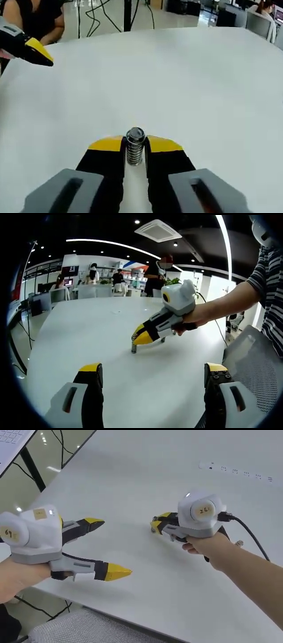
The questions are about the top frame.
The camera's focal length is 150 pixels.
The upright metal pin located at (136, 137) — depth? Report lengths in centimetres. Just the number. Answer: 11.3
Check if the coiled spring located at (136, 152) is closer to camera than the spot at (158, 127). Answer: yes
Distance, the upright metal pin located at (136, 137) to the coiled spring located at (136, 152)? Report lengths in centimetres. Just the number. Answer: 1.7
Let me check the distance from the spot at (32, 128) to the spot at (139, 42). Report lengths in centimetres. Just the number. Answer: 36.9
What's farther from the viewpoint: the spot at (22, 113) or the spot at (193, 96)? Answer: spot at (193, 96)
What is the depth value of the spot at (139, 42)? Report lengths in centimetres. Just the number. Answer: 41.0
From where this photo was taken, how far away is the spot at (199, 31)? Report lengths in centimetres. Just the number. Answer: 58.0
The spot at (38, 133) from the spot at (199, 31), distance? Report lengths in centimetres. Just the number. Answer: 70.2
